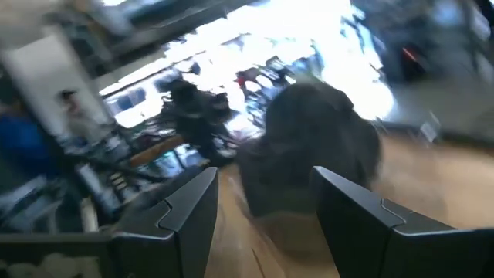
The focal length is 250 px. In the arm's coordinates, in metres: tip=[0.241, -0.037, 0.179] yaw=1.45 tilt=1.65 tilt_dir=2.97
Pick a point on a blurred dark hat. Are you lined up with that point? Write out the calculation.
Blurred dark hat: at (316, 147)
Spot straight below the gripper: below the image
Offset right in the image ≈ 0.044 m
Offset up in the image ≈ 0.178 m
Image right, in the arm's axes = (cos(yaw), sin(yaw)) = (cos(1.45), sin(1.45)) = (0.121, 0.993)
Image up, in the arm's axes = (-sin(yaw), cos(yaw)) = (-0.993, 0.121)
Move = offset right * image right + offset up * image up = 0.044 * (0.121, 0.993) + 0.178 * (-0.993, 0.121) = (-0.171, 0.065) m
Target = tip + move = (0.241, -0.037) + (-0.171, 0.065) = (0.070, 0.028) m
Distance to move = sqrt((-0.171)^2 + 0.065^2) = 0.183 m
Lined up (within 0.02 m)? 0.183 >= 0.02, so no
